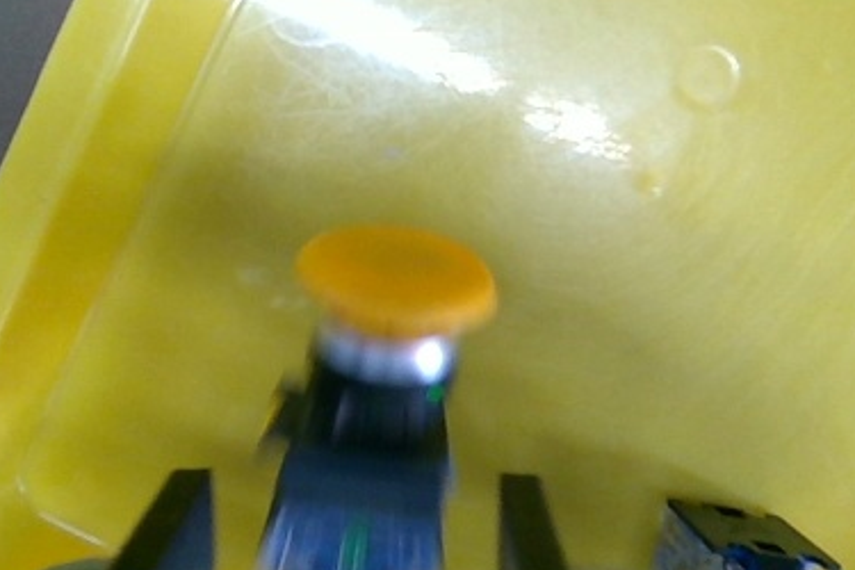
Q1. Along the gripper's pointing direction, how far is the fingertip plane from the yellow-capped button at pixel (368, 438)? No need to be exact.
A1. Approx. 1 centimeter

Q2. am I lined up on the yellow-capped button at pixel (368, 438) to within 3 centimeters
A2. Yes

